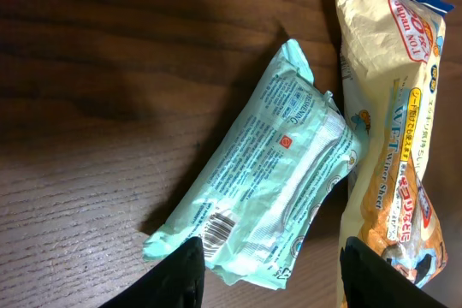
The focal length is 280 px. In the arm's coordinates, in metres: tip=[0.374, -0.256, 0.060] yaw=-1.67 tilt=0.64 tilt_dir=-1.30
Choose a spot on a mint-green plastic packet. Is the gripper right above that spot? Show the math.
Mint-green plastic packet: pixel (269, 171)
Where the gripper would land: (215, 208)
Error right in the image ≈ 0.025 m
Error up in the image ≈ 0.016 m
Image right, in the arm's axes = (cos(yaw), sin(yaw)) = (cos(-1.67), sin(-1.67)) = (-0.099, -0.995)
Image up, in the arm's axes = (-sin(yaw), cos(yaw)) = (0.995, -0.099)
Move = error right × image right + error up × image up = 0.025 × (-0.099, -0.995) + 0.016 × (0.995, -0.099) = (0.013, -0.026) m
New position = tip + move = (0.374, -0.256) + (0.013, -0.026) = (0.387, -0.282) m
Distance to move = √(0.013² + (-0.026)²) = 0.029 m
Lined up (within 0.02 m)? 0.029 ≥ 0.02, so no
